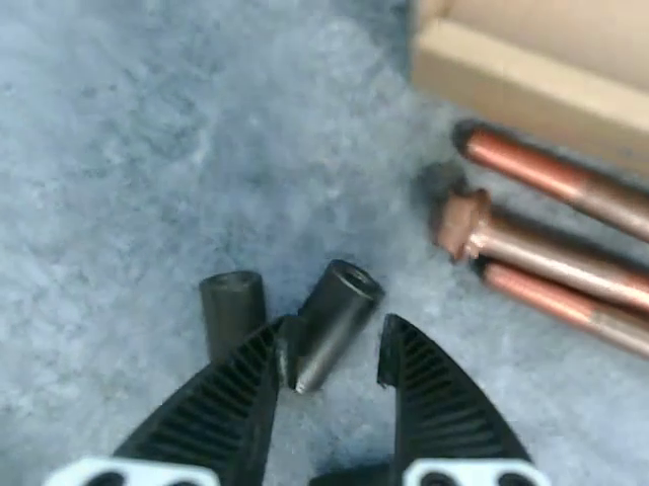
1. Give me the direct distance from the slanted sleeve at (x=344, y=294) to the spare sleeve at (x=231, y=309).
About 1.2 in.
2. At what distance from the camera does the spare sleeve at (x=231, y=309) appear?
About 4.9 in.
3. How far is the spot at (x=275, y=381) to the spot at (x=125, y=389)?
About 2.7 in.
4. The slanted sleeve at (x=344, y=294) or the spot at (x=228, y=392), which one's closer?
The spot at (x=228, y=392).
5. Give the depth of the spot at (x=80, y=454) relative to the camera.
About 6.2 in.
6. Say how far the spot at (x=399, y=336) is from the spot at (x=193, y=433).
About 2.1 in.
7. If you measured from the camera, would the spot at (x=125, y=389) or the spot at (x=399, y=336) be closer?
The spot at (x=399, y=336).
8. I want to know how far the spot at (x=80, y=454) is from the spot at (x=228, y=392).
About 3.9 in.
